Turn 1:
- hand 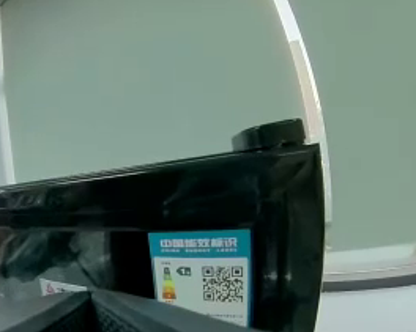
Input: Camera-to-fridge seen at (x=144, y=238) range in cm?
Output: Approx. 18.3 centimeters.
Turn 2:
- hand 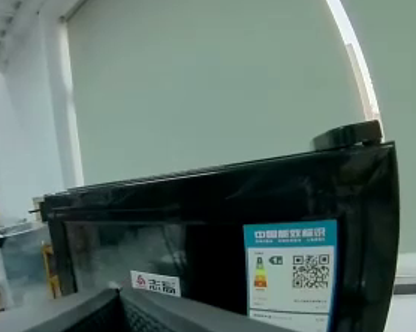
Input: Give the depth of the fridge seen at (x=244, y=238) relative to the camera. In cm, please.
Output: Approx. 20.4 centimeters.
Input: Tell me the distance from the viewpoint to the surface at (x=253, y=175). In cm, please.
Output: Approx. 19.9 centimeters.
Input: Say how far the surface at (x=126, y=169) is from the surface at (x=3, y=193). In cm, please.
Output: Approx. 215.3 centimeters.
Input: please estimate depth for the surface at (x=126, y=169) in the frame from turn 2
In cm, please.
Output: Approx. 146.1 centimeters.
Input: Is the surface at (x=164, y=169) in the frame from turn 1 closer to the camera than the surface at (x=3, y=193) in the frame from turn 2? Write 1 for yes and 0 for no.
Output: 1
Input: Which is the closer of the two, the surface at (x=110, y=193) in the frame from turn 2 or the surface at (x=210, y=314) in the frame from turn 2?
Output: The surface at (x=210, y=314) in the frame from turn 2.
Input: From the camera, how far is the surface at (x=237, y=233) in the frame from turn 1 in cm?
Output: Approx. 17.7 centimeters.
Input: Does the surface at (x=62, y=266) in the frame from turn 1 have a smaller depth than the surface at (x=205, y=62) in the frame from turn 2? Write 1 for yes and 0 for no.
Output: 1
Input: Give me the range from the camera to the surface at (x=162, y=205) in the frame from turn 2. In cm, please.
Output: Approx. 22.4 centimeters.
